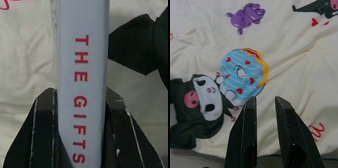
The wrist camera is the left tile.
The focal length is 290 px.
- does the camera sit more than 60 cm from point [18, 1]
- No.
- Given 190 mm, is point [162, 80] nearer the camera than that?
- No.
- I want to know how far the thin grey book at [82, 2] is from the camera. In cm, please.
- About 7.0 cm from the camera.
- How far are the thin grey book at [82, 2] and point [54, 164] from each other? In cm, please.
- Around 3.9 cm, point to point.
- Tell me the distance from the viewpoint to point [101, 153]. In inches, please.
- Estimated at 3.0 in.
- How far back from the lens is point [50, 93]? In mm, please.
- It's about 89 mm away.
